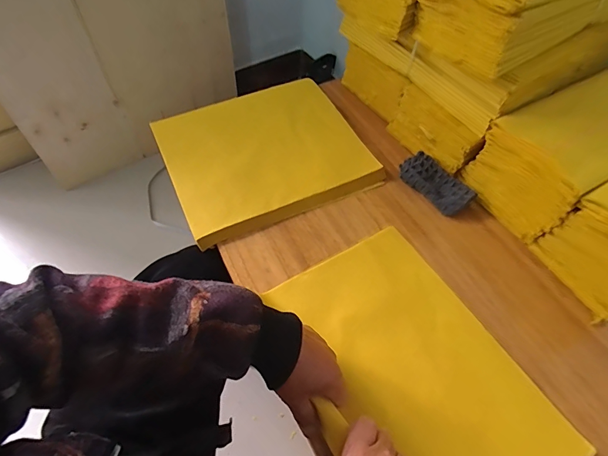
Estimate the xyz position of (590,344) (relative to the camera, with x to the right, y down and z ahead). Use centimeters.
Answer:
(33.5, 13.7, 46.1)

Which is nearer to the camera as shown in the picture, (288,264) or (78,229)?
(288,264)

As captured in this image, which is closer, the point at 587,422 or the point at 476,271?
the point at 587,422

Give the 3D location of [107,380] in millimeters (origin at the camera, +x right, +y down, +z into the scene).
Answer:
(-152, 118, 286)

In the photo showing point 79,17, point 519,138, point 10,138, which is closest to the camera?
point 519,138

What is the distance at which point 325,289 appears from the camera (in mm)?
479

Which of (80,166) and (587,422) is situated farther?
(80,166)

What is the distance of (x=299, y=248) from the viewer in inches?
20.21

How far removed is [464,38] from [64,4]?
857 mm

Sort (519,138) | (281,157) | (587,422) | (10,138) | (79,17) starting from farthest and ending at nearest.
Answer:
(10,138) > (79,17) > (281,157) > (519,138) > (587,422)

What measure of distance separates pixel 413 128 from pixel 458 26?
167mm

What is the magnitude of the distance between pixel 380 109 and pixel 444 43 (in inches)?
7.37

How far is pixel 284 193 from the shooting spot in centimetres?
55.1

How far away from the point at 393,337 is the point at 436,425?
9.7 cm

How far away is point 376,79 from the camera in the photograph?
64.5 centimetres

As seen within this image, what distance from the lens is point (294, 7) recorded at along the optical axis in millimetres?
1216

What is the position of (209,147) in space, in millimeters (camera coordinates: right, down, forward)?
(-150, -127, 593)

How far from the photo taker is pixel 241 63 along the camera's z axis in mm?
1255

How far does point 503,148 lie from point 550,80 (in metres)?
0.11

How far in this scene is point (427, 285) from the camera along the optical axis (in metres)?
0.48

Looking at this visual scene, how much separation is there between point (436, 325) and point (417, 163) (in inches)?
9.63

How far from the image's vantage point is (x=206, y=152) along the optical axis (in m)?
0.59

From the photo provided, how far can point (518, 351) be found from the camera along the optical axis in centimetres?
45.6
